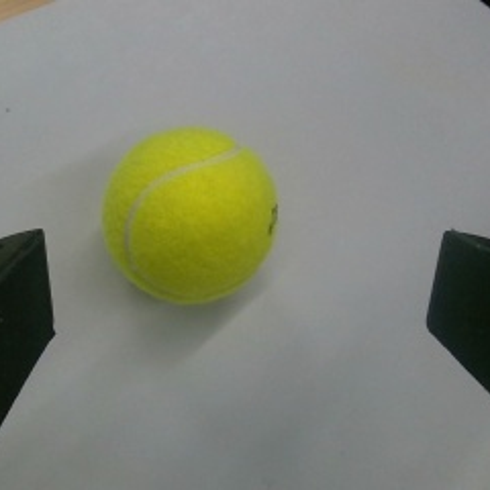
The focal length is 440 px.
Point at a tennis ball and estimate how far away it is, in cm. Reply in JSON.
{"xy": [190, 213], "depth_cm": 13.9}
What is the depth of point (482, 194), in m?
0.261
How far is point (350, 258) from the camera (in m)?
0.221
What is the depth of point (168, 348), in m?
0.182
